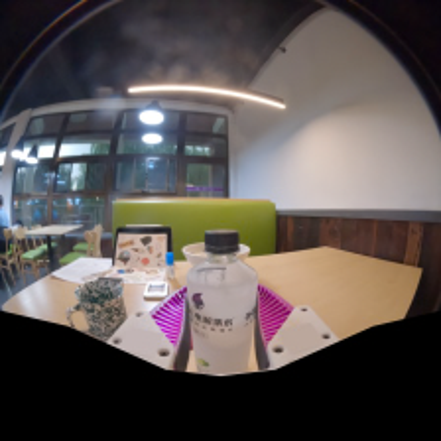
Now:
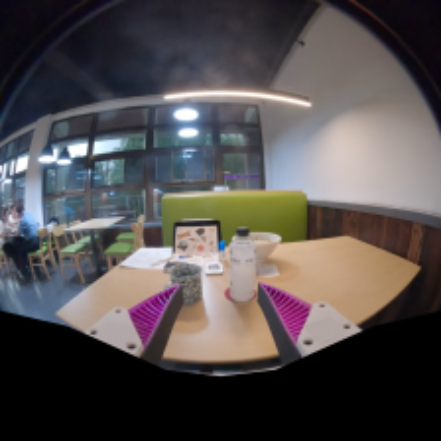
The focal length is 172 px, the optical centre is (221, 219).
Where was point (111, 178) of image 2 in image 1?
[74, 183]
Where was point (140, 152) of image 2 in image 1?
[103, 157]
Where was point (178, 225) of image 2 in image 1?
[120, 231]
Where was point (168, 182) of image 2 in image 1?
[128, 191]
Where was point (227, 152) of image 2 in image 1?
[191, 162]
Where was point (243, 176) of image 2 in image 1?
[206, 188]
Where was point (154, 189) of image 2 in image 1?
[114, 198]
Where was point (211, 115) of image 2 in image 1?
[179, 124]
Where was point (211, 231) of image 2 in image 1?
[160, 240]
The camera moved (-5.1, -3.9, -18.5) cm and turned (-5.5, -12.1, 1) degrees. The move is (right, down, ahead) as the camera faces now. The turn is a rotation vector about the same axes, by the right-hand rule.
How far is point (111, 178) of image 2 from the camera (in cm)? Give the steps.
Same point in image 1: (74, 183)
Lens distortion: too large to triangulate
Depth ≈ 282.4 cm
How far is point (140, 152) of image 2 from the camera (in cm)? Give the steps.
Same point in image 1: (103, 157)
Lens distortion: too large to triangulate
Depth ≈ 290.4 cm
